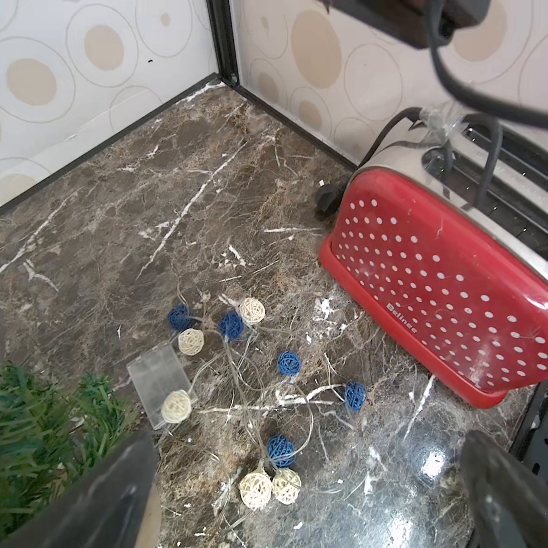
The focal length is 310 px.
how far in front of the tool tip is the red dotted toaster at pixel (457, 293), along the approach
17.1 cm
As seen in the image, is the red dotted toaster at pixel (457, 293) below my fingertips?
no
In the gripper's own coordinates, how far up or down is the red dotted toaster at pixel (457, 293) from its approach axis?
down 4.8 cm
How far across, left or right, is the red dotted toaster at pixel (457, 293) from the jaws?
right 13.1 cm
